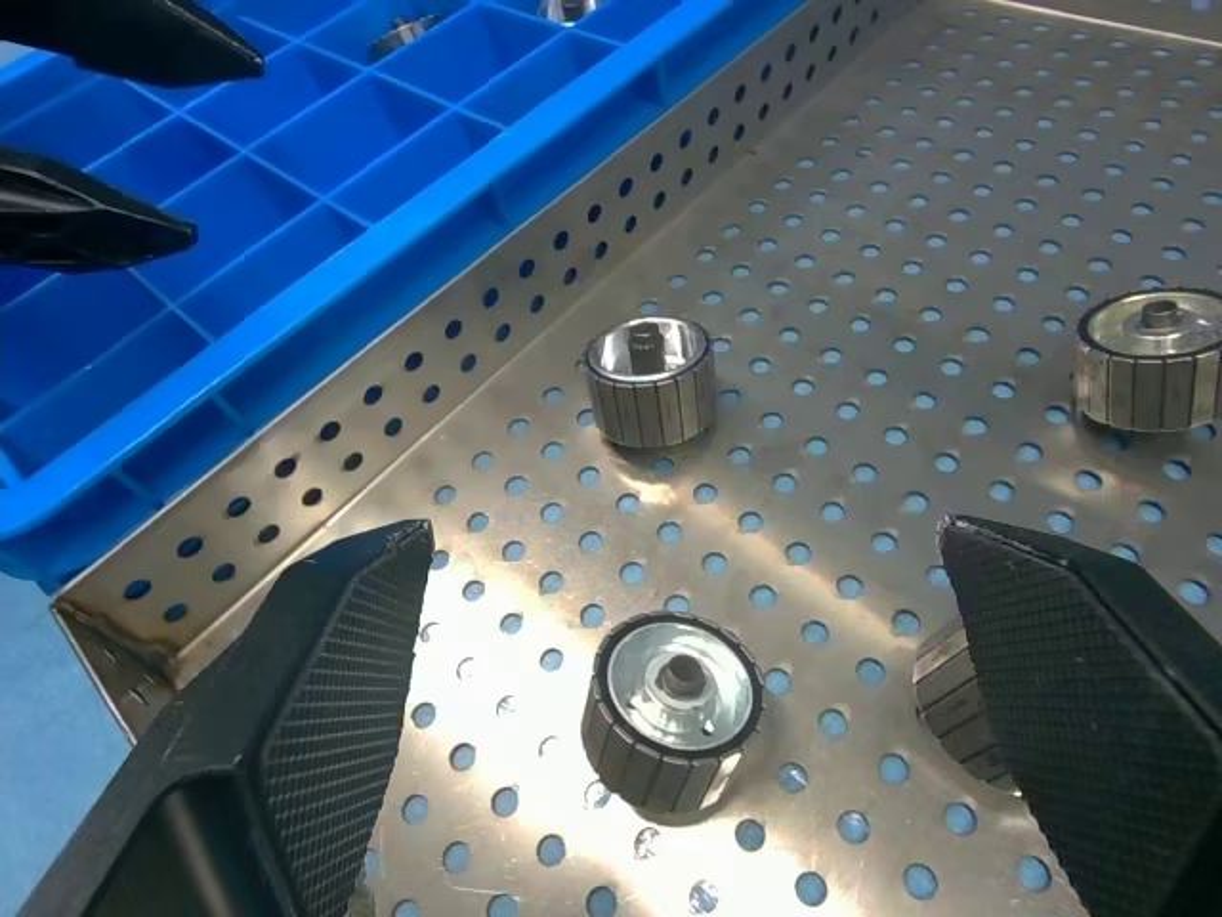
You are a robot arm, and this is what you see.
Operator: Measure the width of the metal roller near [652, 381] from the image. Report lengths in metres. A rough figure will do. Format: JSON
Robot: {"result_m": 0.04}
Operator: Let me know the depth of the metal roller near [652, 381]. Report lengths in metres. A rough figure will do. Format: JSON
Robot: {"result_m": 0.22}
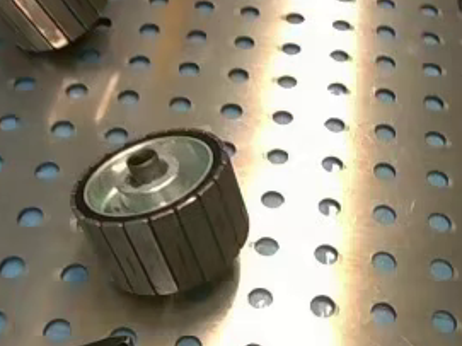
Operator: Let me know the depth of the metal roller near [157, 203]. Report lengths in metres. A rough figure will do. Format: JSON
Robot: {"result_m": 0.13}
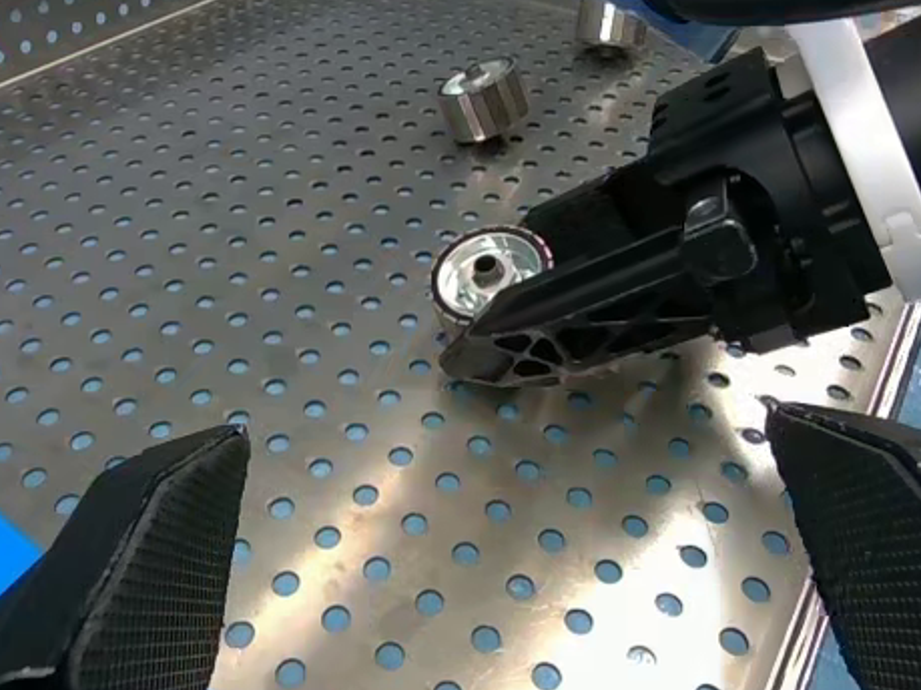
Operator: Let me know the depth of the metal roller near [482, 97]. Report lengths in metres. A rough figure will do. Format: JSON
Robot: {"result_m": 0.30}
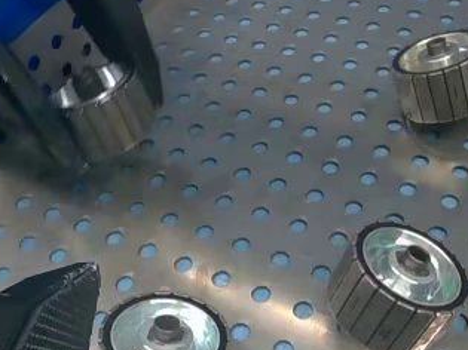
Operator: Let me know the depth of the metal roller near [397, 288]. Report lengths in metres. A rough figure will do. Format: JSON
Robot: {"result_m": 0.18}
